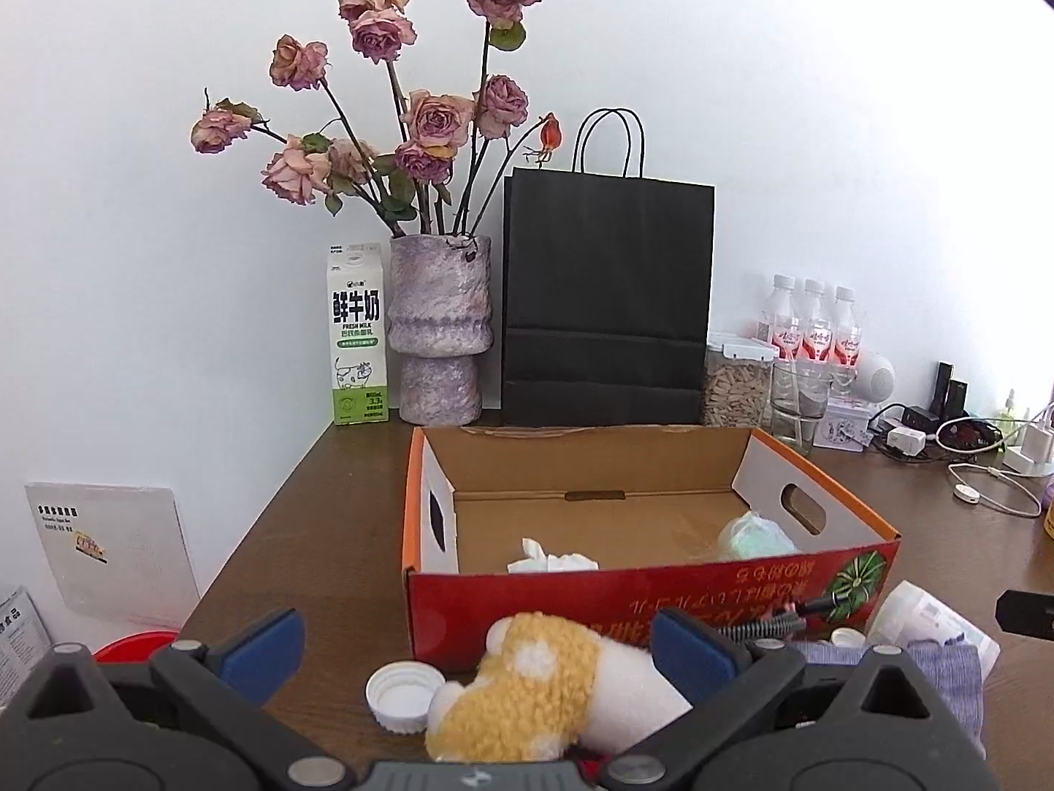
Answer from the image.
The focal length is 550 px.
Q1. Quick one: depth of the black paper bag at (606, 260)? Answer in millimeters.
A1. 617 millimeters

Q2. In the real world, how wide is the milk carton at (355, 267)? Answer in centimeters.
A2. 7 centimeters

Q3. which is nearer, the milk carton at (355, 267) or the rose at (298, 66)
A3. the rose

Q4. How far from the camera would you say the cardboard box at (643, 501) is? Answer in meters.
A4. 0.51 meters

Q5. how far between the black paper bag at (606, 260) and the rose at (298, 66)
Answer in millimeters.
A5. 429 millimeters

